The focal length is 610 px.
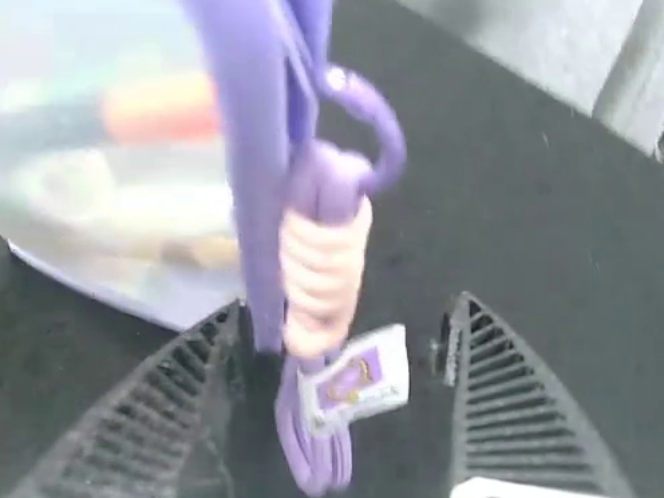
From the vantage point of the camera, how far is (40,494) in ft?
0.27

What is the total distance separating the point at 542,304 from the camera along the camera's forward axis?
0.30 meters

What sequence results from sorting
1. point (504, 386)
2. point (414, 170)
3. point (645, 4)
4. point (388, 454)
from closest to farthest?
point (504, 386) → point (388, 454) → point (414, 170) → point (645, 4)

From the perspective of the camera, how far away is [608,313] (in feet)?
0.99

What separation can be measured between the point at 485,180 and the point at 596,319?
0.09 m

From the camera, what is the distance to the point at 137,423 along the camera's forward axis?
96 millimetres

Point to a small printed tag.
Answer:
(351,384)

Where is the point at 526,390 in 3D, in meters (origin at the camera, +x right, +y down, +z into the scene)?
(0.031, 0.023, 0.100)

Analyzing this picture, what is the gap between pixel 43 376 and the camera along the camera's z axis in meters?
0.23

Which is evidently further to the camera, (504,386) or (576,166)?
(576,166)

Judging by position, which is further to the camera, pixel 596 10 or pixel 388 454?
pixel 596 10

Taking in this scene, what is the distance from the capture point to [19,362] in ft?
0.76

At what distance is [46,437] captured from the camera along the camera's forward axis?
0.22m

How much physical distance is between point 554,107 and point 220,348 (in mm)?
323

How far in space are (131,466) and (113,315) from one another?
173mm

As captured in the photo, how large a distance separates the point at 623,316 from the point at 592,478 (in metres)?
0.24

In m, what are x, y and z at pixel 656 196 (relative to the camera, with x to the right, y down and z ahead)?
(0.182, -0.030, 0.351)

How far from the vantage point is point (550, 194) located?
33.6 cm
